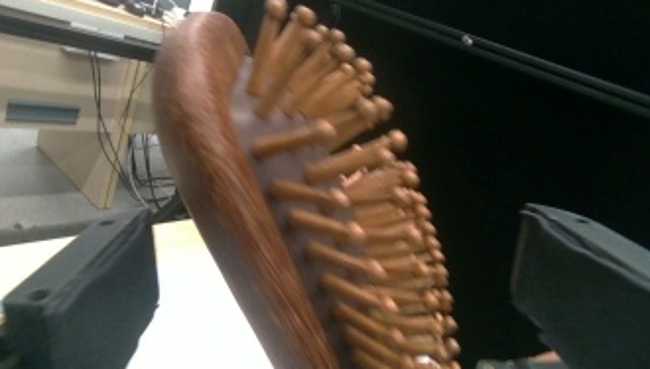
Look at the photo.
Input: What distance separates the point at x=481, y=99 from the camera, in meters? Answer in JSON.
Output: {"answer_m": 1.161}
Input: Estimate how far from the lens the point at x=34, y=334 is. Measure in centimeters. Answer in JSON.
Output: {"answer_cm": 5.5}
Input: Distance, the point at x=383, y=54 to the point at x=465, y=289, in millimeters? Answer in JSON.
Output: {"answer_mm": 720}
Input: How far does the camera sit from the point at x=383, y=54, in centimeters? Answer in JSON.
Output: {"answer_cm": 131.9}
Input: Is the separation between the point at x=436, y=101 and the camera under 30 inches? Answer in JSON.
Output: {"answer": false}
